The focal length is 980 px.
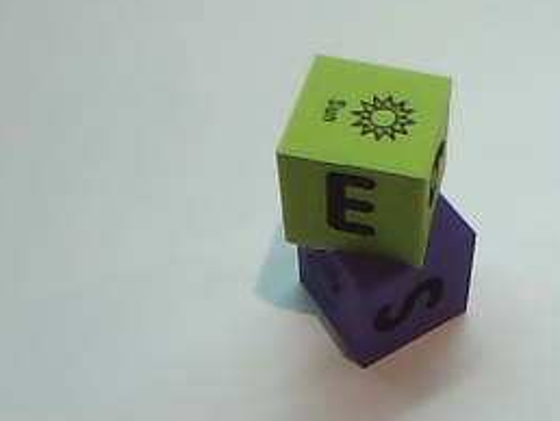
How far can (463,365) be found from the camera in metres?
0.384

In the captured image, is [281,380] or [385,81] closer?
[385,81]

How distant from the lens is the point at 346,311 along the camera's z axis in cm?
37.1

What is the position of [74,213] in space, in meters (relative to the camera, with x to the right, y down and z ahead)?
(-0.089, 0.001, 0.447)

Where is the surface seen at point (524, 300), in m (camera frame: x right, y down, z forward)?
(0.100, 0.037, 0.401)

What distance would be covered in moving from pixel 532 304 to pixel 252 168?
142mm

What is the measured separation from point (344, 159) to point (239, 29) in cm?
21.7

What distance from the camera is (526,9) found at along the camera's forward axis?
51.6 centimetres

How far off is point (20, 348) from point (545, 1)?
317 millimetres

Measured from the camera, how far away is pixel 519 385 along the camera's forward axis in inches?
14.83

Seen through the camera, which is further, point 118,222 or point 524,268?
point 118,222

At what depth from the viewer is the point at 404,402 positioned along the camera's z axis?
37.6 cm

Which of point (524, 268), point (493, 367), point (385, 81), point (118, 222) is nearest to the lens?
point (385, 81)

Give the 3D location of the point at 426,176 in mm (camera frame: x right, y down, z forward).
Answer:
(47, -11, 315)

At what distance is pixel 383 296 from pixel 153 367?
0.323 ft

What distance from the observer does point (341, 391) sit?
38.2 centimetres

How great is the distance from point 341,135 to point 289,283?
10.4 cm

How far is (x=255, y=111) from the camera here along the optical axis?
0.479 meters

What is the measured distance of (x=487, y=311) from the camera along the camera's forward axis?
0.398m

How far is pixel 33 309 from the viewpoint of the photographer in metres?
0.416

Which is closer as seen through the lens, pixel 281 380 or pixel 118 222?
pixel 281 380

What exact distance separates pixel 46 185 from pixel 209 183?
0.072 meters

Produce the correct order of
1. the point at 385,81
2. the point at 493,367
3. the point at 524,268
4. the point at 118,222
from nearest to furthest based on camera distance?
1. the point at 385,81
2. the point at 493,367
3. the point at 524,268
4. the point at 118,222
